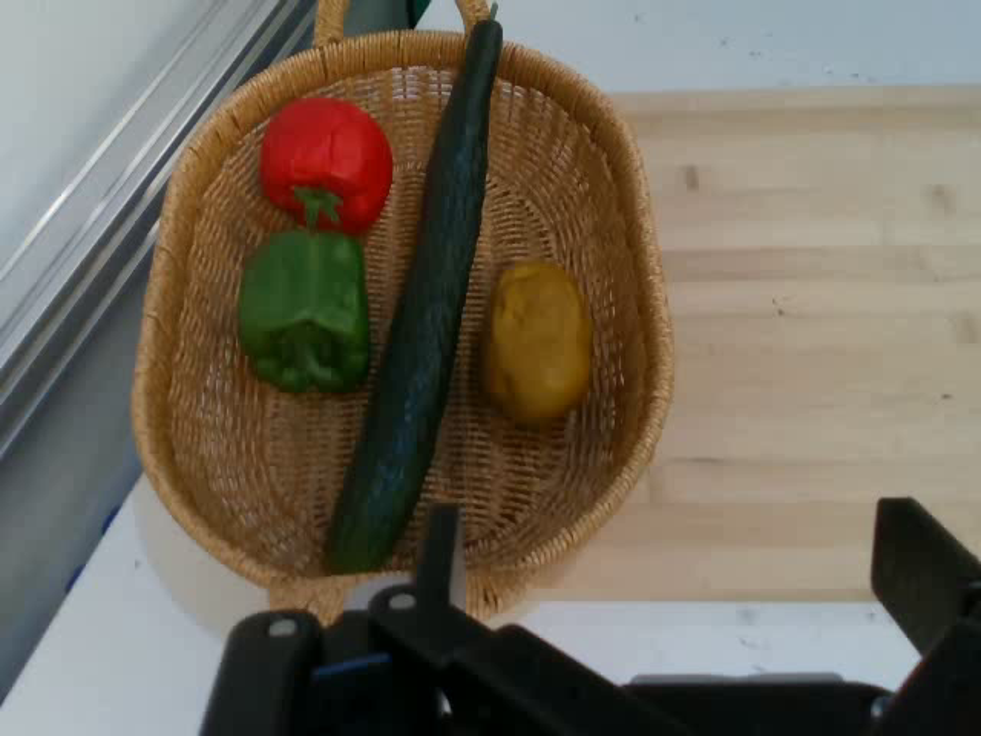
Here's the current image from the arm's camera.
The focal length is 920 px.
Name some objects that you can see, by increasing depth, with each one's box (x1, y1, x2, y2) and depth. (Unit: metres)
1. dark green cucumber: [326, 20, 503, 573]; 0.457 m
2. yellow potato: [481, 262, 592, 425]; 0.465 m
3. green bell pepper: [239, 228, 369, 393]; 0.478 m
4. wicker basket: [133, 0, 673, 619]; 0.495 m
5. red tomato: [259, 98, 392, 235]; 0.532 m
6. wooden cutting board: [536, 87, 981, 600]; 0.569 m

